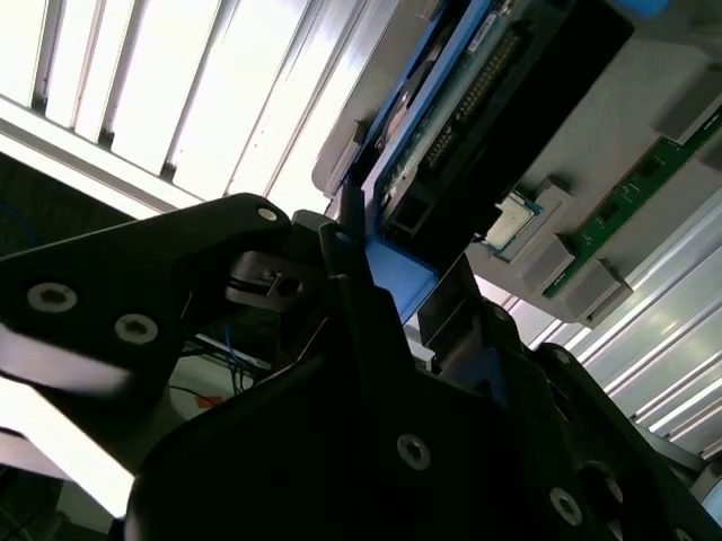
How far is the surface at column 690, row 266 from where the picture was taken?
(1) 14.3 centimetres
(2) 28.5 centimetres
2
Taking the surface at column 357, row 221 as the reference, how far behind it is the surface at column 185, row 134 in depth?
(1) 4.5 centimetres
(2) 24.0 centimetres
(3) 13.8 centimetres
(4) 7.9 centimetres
3
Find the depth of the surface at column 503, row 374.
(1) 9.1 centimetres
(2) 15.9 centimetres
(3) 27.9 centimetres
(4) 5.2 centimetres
1
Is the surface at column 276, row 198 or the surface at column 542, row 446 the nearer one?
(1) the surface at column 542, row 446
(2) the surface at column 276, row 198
1
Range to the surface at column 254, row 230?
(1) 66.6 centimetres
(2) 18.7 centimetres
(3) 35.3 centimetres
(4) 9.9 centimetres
4
